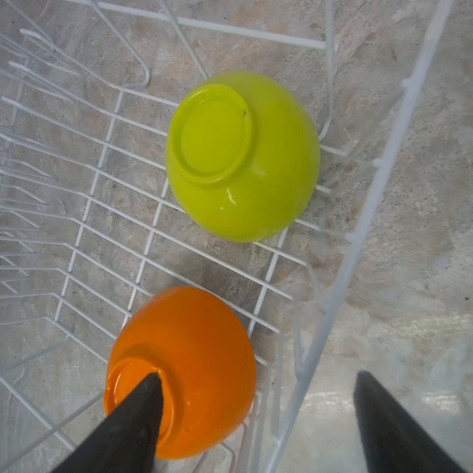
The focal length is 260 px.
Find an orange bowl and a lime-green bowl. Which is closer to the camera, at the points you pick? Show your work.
Orange bowl: pixel (195, 360), depth ≈ 16.8 cm
Lime-green bowl: pixel (244, 156), depth ≈ 14.2 cm
Comparison: 14.2 < 16.8
Closer to the camera: lime-green bowl
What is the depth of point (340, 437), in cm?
20.2
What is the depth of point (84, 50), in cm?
29.7
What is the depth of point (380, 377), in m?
0.19
